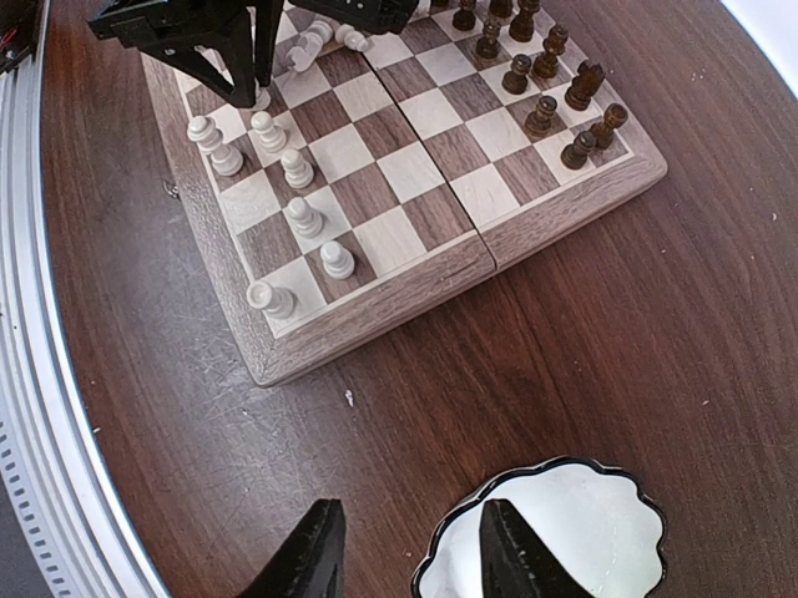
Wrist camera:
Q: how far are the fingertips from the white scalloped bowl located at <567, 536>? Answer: approximately 150 mm
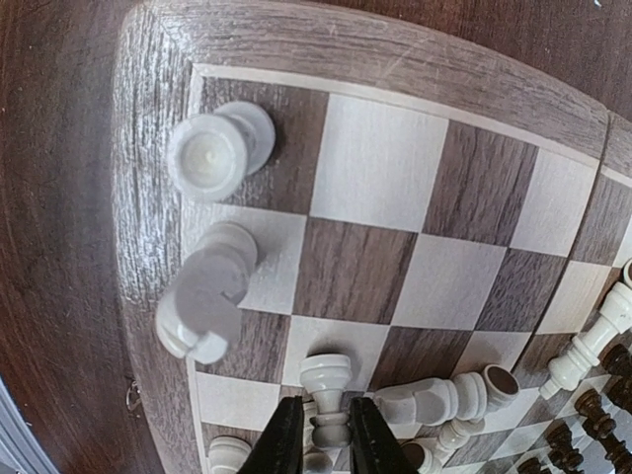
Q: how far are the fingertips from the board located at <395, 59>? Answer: approximately 99 mm
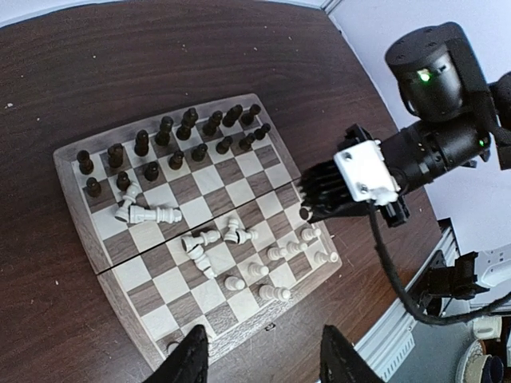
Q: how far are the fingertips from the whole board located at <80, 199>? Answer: approximately 243 mm
